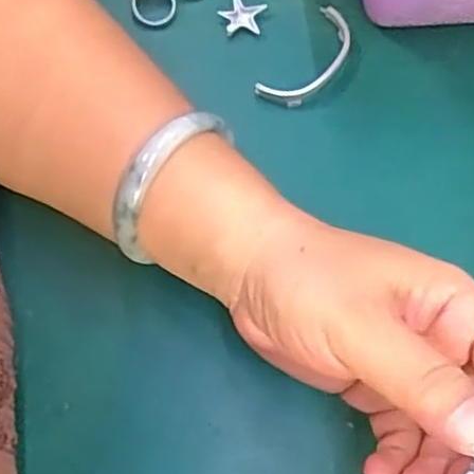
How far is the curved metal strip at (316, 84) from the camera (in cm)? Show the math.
Endpoints: (340, 13), (265, 100)
Actual size ≈ 6.0 cm
Size in pixels = √((340 − 265)² + (100 − 13)²) = 115 px
Focal length ≈ 670 px
Distance = focal length × actual size / size in pixels = 670 × 6.0 / 115 = 35.0 cm
